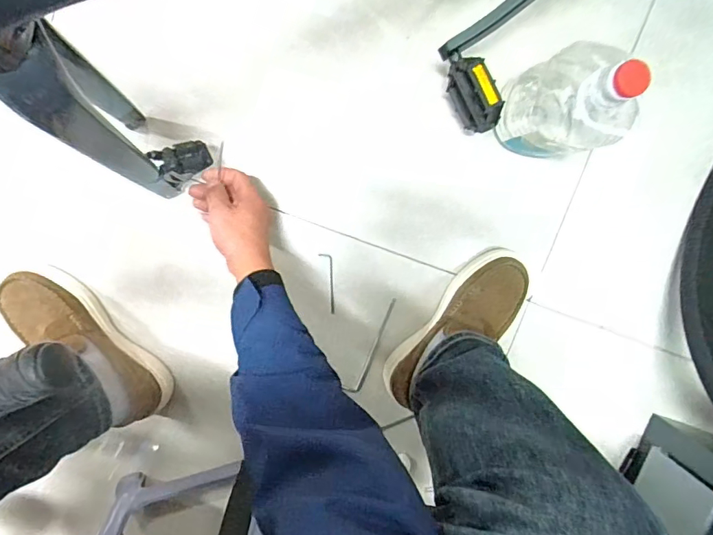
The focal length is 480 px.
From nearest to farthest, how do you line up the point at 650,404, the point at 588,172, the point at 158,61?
the point at 158,61
the point at 650,404
the point at 588,172

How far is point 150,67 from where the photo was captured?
640 millimetres

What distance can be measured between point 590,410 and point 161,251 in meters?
0.797

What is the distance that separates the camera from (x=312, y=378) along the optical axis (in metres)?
0.477

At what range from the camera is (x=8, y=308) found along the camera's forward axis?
2.096 ft

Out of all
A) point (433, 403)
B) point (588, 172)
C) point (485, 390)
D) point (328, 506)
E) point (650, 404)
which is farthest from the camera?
point (588, 172)

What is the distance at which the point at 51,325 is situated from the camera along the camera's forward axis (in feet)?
2.081

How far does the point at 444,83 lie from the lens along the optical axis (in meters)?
0.666

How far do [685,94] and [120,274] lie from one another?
887 millimetres

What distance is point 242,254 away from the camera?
549 mm

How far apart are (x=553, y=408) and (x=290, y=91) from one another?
539mm

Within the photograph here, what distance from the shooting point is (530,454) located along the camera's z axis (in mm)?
333

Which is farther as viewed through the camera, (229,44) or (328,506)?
(229,44)

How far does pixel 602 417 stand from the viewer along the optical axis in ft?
2.835

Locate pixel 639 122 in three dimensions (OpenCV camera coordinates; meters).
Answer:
(0.467, -0.240, 0.794)

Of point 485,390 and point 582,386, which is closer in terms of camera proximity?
point 485,390

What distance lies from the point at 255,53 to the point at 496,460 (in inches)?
23.33

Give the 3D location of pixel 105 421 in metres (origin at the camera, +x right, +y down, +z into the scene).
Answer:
(-0.312, 0.192, 0.599)

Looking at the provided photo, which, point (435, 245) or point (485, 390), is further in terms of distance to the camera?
point (435, 245)

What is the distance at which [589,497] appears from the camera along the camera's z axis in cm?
27.5

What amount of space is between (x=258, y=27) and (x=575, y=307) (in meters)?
0.750

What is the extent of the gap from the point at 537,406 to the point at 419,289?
34.5 cm

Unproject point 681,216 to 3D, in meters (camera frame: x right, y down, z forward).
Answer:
(0.500, -0.079, 0.740)
